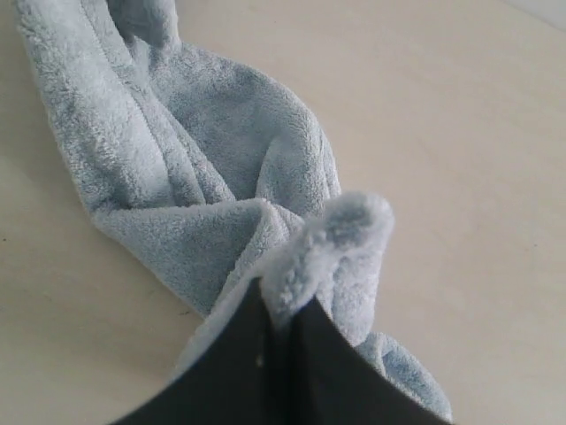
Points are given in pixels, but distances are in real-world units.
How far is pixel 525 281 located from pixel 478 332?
7.1 centimetres

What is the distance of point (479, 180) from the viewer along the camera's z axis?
0.413 m

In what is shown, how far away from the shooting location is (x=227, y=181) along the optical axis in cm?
32.1

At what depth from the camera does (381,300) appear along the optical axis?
34.5 cm

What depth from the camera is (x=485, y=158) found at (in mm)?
424

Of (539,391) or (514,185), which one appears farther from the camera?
(514,185)

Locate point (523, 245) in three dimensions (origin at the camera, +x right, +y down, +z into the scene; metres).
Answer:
(0.219, 0.046, 0.398)

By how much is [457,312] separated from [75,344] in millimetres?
287

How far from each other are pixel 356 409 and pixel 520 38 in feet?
1.805

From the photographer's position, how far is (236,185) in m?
0.320

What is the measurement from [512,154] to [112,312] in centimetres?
38.7

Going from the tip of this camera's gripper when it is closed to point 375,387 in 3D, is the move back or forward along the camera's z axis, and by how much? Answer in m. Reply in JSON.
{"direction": "back", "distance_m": 0.051}

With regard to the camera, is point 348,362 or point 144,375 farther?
point 144,375

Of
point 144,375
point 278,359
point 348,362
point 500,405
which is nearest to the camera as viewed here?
point 348,362

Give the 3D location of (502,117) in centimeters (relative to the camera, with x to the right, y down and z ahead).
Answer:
(22.5, -7.9, 44.9)

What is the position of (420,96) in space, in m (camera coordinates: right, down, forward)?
(0.137, -0.097, 0.431)

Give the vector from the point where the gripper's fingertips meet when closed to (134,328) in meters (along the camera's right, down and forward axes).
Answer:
(-0.098, 0.058, 0.175)

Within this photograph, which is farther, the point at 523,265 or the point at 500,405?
the point at 523,265

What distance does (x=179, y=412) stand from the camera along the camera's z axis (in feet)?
0.199

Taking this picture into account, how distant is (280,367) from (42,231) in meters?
0.260

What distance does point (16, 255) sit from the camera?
11.56 inches

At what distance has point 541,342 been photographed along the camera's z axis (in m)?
0.369

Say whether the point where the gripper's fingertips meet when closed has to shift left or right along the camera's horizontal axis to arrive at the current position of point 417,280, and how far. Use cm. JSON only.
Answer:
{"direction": "right", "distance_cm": 11.2}

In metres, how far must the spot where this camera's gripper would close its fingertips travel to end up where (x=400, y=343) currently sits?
0.248

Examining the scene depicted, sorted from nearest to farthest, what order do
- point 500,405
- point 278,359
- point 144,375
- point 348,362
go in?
point 348,362 < point 278,359 < point 144,375 < point 500,405

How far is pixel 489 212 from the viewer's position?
1.319 ft
